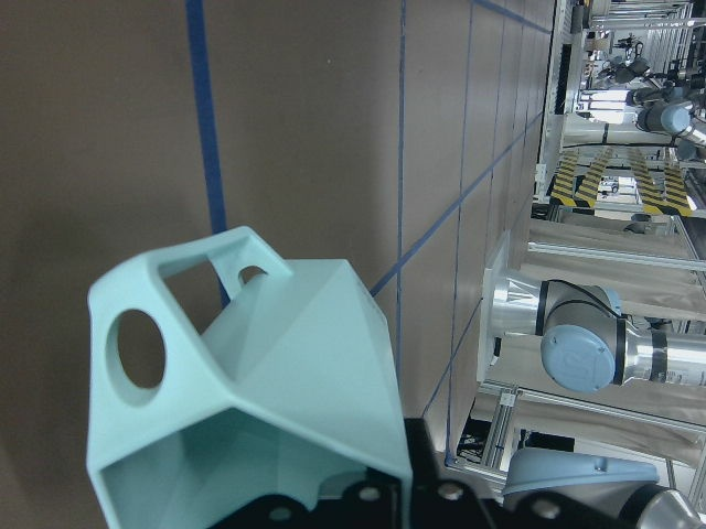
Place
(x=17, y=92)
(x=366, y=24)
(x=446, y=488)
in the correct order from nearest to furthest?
(x=446, y=488), (x=17, y=92), (x=366, y=24)

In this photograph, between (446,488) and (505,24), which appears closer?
(446,488)

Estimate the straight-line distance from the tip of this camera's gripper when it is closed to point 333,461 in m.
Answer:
0.028

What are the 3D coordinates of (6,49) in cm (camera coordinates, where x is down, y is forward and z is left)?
(-5.7, 13.2, 9.1)

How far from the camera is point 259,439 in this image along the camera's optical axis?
0.189 m

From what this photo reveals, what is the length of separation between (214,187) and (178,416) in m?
0.121

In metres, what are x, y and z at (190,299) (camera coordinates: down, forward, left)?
(0.014, 0.212, 0.069)

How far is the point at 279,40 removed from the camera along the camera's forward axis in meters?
0.247

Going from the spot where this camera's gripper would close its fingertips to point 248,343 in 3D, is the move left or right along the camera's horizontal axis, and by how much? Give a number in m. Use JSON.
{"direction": "left", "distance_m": 0.042}

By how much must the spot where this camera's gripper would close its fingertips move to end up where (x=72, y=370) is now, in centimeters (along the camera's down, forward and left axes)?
(-2.4, 0.3, 10.3)

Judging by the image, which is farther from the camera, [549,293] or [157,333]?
[549,293]

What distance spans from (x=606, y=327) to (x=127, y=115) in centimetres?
88.9

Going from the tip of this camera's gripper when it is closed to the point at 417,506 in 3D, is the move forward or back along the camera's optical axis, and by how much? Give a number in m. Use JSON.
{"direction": "back", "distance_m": 0.050}

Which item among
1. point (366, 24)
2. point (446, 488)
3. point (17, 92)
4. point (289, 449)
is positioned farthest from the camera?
point (366, 24)

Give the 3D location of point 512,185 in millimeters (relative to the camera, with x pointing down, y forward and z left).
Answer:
(-191, 1203, -368)

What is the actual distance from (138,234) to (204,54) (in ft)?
0.251

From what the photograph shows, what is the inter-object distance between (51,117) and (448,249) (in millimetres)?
548

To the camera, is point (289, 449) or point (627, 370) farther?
point (627, 370)

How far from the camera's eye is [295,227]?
0.938ft

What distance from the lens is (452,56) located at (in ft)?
1.806

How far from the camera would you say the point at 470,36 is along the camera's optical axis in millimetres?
608

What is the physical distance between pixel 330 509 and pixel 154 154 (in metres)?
0.136

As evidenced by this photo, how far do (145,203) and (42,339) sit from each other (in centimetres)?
5.7

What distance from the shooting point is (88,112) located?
6.18 inches

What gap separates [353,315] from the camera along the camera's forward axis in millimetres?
173

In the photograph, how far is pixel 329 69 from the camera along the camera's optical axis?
0.977 feet

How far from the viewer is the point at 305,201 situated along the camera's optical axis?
0.291 meters
